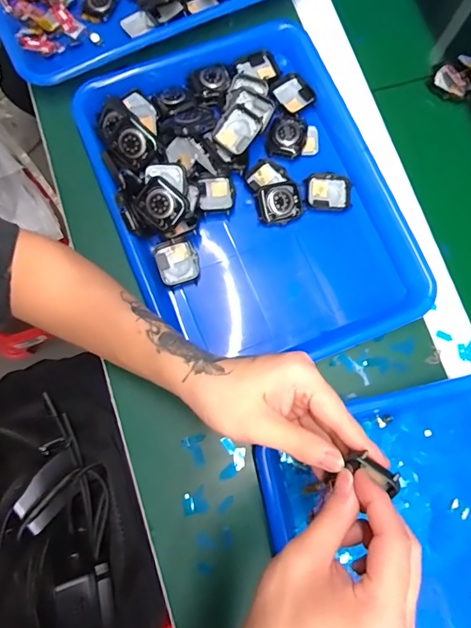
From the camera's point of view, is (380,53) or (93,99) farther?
(380,53)

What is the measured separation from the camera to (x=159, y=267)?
1.345 feet

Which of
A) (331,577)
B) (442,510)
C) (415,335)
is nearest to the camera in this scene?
(331,577)

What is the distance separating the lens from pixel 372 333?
38.5 cm

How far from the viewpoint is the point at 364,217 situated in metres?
0.418

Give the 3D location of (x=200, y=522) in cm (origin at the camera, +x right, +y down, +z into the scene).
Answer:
(-3.0, 18.1, 37.6)

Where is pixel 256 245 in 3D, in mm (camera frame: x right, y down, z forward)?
(21, -68, 426)

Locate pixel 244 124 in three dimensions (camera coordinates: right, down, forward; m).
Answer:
(0.008, -0.184, 0.418)

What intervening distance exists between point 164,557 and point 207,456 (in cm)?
8.9

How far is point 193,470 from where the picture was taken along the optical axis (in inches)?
15.05

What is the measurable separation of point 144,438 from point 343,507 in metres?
0.190

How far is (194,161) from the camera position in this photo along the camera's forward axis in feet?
1.304

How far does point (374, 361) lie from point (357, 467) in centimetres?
15.5

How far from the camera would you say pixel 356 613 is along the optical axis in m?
0.217

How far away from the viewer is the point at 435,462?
38.0 cm

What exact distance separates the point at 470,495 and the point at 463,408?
74 mm

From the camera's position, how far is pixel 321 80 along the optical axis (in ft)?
1.450

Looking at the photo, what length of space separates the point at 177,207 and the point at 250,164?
0.094 metres

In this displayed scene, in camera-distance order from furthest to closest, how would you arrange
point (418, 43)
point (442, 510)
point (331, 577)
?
1. point (418, 43)
2. point (442, 510)
3. point (331, 577)

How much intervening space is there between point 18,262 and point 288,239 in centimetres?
24.2

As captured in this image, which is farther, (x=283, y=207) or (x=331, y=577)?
(x=283, y=207)

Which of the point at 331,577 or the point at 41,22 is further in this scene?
the point at 41,22

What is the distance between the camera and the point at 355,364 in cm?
40.5
